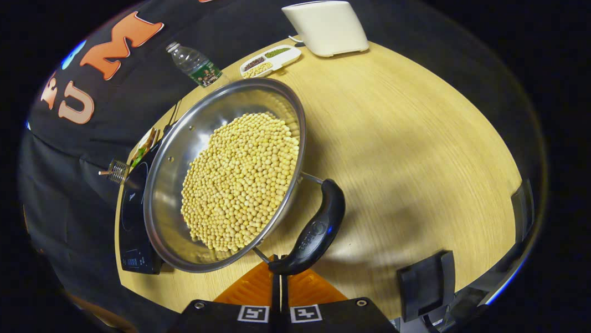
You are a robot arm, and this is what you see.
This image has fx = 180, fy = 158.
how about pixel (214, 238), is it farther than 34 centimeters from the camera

no

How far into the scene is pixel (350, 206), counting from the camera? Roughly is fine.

16 centimeters

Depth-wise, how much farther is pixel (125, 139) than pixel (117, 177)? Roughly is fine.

21 centimeters

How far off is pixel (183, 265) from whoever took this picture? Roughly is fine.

13 centimeters

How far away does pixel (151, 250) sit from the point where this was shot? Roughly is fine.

19 centimeters

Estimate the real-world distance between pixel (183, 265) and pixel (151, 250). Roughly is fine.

14 centimeters

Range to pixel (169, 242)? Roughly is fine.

17 centimeters

